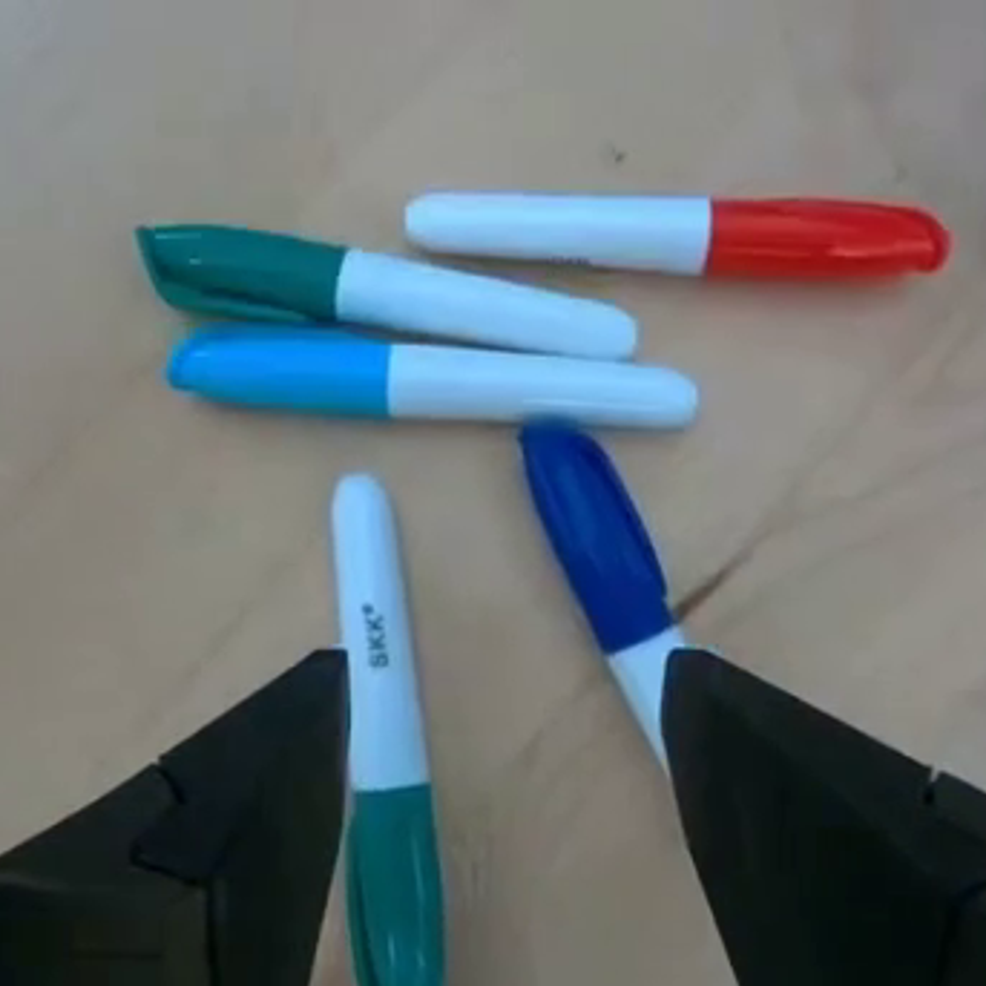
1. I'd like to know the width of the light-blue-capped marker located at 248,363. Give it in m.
Approx. 0.012 m
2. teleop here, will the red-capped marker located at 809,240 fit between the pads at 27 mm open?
Yep
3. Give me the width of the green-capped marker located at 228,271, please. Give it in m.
Approx. 0.011 m
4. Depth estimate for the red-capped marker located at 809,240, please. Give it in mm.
Approx. 153 mm
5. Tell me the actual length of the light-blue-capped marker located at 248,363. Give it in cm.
Approx. 8.8 cm
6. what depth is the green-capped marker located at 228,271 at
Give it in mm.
Approx. 159 mm
